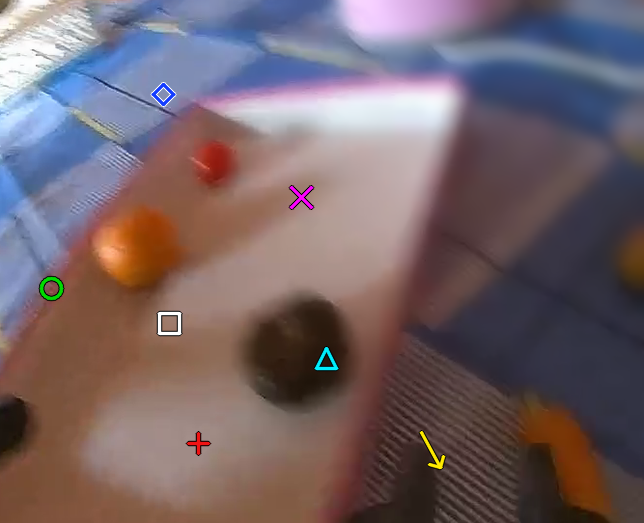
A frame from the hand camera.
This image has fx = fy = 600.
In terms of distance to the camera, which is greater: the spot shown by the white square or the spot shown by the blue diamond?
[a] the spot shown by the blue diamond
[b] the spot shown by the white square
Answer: a
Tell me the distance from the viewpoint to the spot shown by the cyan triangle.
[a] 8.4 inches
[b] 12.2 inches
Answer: a
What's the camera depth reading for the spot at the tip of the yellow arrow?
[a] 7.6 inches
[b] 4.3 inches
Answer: a
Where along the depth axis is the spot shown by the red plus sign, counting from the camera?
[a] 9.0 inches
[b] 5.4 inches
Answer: a
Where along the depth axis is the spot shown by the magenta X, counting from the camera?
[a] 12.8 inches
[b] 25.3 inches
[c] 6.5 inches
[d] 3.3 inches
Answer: a
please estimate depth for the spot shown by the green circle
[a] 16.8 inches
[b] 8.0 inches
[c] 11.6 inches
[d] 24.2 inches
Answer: c
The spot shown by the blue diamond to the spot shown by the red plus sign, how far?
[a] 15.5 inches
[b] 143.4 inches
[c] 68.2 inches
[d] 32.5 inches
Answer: a
